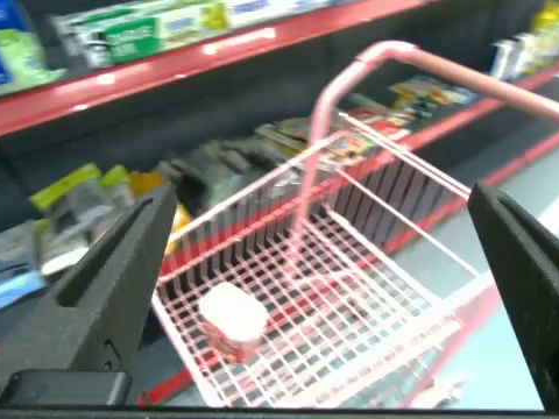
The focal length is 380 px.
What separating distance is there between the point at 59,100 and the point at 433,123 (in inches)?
37.32

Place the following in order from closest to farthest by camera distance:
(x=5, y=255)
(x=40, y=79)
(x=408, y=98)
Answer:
1. (x=40, y=79)
2. (x=5, y=255)
3. (x=408, y=98)

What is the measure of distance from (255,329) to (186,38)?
1.492 ft

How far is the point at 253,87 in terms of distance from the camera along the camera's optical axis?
1.064 meters

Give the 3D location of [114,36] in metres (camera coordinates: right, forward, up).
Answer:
(-0.236, 0.557, 0.247)

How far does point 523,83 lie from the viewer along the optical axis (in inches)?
51.98

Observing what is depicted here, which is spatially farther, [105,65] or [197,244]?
[197,244]

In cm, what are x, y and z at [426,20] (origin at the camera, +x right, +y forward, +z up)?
(48.3, 126.4, 62.3)

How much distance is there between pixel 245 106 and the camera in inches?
42.55

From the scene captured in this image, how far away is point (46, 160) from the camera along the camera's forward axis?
0.890m

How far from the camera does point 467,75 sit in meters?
0.590

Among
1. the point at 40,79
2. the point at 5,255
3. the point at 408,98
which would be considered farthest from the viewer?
the point at 408,98

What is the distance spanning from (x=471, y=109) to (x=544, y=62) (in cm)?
51.6

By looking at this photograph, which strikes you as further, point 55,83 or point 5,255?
point 5,255

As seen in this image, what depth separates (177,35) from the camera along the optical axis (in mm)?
602

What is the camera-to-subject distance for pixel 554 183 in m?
1.660

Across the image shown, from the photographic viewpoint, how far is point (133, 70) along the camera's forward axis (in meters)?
0.586

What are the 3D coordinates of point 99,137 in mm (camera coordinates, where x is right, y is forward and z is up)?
(-427, 925, 169)

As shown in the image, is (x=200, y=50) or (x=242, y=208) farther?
(x=242, y=208)

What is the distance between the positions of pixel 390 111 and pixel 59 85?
900 mm

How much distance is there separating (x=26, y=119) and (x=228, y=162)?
49.5cm

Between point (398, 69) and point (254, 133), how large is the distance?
1.814ft

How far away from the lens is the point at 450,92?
120.8cm
